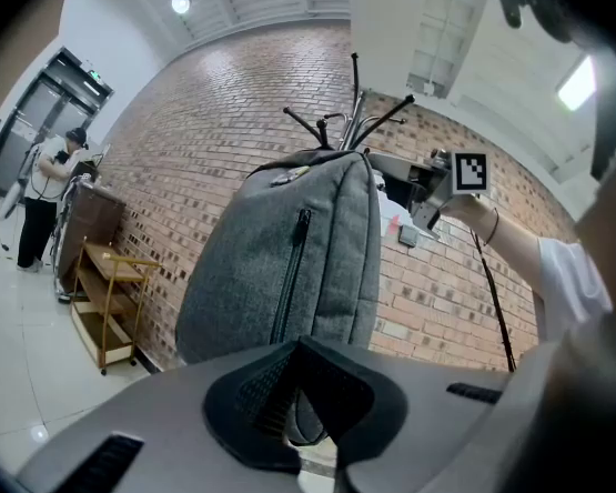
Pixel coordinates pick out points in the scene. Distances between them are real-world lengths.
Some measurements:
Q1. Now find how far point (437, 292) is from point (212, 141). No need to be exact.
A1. 1.63 m

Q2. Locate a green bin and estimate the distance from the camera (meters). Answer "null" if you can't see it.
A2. null

